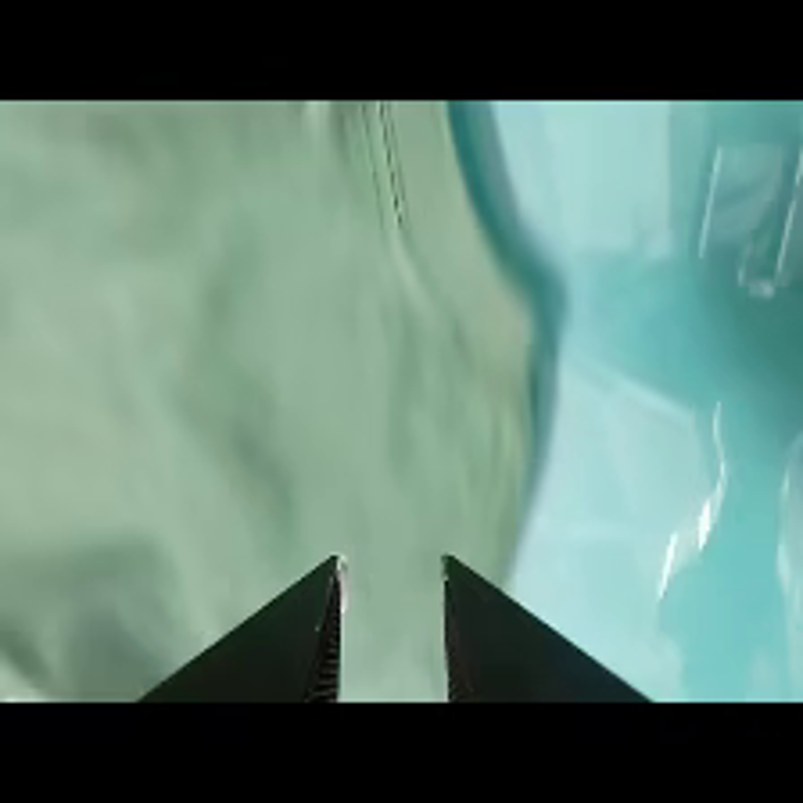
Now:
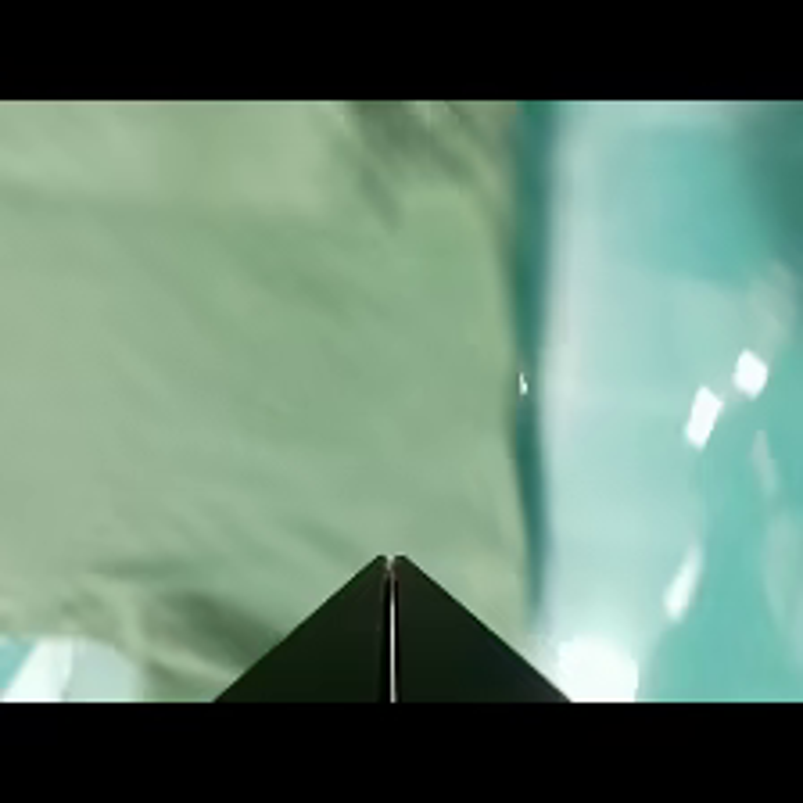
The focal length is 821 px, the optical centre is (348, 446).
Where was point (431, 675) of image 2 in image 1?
on the gripper
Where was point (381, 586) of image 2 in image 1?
on the gripper
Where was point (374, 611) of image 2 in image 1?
on the gripper
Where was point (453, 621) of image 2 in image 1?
on the gripper
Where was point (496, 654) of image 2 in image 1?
on the gripper
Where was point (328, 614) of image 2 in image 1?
on the gripper
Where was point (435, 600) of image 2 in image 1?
on the gripper
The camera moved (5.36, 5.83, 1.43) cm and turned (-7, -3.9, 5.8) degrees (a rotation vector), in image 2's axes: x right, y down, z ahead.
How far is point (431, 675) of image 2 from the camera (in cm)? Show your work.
Match in image 1: it moves with the camera, so can't triangulate
Estimated depth ≈ 11.2 cm
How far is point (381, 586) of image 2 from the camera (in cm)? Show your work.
Match in image 1: it moves with the camera, so can't triangulate
Estimated depth ≈ 14.5 cm
